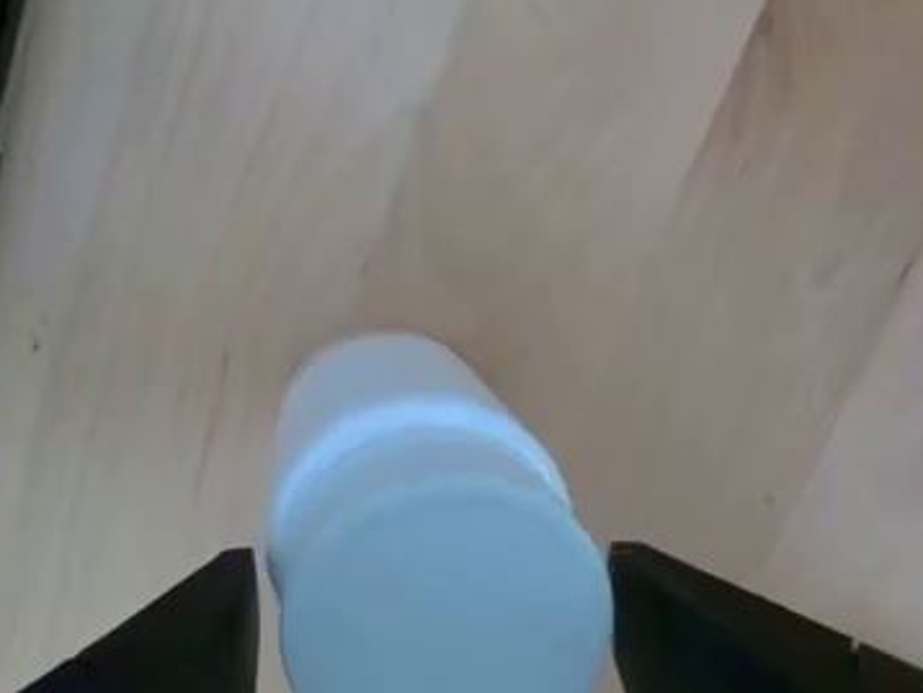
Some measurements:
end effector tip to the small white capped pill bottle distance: 0.027 meters
